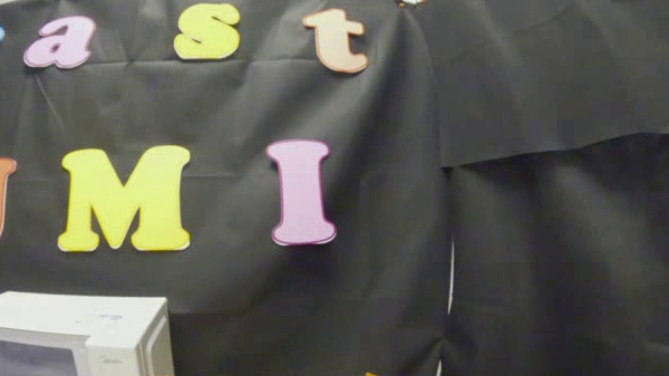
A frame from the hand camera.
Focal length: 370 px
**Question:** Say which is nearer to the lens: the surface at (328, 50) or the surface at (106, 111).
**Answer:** The surface at (106, 111).

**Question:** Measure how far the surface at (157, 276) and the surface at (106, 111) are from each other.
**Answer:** 519 millimetres.

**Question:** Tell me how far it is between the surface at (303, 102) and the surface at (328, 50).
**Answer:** 221 millimetres.

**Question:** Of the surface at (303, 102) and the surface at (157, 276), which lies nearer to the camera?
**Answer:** The surface at (157, 276).

